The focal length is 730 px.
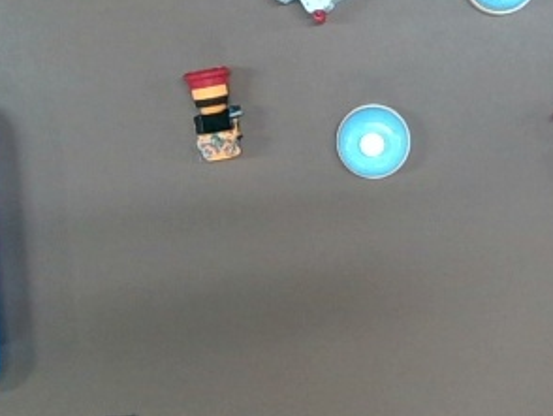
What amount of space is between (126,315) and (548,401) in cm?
39.2

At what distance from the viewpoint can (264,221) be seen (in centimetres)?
66.2

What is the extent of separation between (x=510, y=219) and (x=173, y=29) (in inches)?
13.29

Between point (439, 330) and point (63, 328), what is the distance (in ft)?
1.125

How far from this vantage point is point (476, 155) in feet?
2.027

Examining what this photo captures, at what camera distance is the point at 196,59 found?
25.48 inches

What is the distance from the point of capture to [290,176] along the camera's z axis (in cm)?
65.1

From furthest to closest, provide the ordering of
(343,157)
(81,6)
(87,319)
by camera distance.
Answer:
(87,319), (81,6), (343,157)

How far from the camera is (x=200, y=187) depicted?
66.7cm

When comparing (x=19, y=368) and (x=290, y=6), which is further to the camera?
(x=19, y=368)

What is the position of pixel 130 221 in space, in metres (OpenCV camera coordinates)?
(-0.127, 0.011, 0.683)

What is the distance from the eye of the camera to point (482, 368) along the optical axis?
65.0 centimetres

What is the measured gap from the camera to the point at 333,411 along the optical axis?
0.682 metres

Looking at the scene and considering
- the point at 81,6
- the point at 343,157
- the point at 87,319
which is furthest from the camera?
the point at 87,319

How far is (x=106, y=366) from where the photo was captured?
28.02 inches

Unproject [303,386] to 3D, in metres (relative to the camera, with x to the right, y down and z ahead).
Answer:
(0.027, 0.163, 0.682)

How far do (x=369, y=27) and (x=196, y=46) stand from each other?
151 millimetres

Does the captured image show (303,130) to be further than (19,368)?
No

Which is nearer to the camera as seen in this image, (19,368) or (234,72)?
(234,72)

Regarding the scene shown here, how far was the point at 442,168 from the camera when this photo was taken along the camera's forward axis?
2.051 feet

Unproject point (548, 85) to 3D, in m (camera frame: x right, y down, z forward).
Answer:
(0.233, -0.105, 0.596)

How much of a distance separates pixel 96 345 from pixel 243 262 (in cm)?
15.8

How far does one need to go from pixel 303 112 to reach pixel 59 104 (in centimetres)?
21.6
